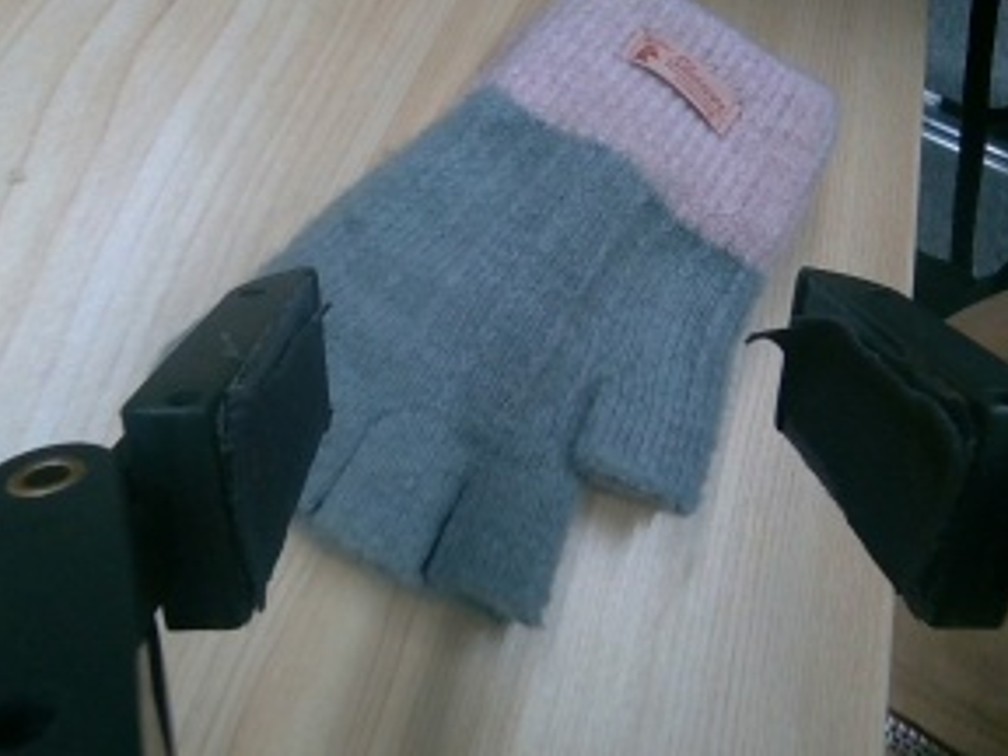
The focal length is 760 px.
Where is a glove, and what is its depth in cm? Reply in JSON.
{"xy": [558, 309], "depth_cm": 18.3}
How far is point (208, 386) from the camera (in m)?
0.075
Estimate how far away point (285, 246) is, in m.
0.184
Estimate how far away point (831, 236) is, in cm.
22.2
